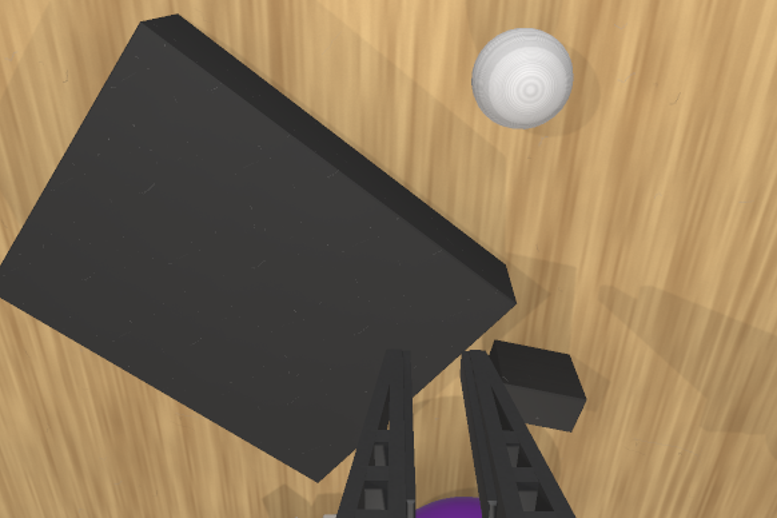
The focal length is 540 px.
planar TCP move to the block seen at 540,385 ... 2.4 in to the right and 4.0 in down
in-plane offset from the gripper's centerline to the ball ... 1.5 in to the right and 2.0 in up
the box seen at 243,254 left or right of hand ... Left
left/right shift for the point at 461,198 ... 0.9 in to the right
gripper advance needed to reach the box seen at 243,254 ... 4.1 in
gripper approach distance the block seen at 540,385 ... 4.2 in
